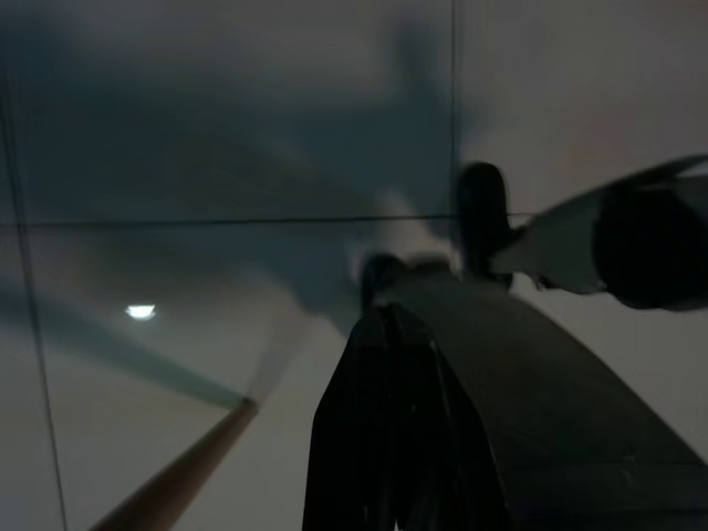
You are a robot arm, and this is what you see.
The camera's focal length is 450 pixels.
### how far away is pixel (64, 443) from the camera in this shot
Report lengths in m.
Pixel (64, 443) lies at roughly 0.611 m from the camera.

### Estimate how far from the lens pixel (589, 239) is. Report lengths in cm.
Pixel (589, 239) appears at a camera distance of 38.8 cm.

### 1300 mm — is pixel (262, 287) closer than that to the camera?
Yep.

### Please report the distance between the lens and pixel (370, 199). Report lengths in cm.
The distance between the lens and pixel (370, 199) is 60.9 cm.

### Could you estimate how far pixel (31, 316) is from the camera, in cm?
The depth of pixel (31, 316) is 57.9 cm.

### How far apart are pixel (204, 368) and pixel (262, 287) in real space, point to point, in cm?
The actual distance between pixel (204, 368) and pixel (262, 287) is close to 13.8 cm.

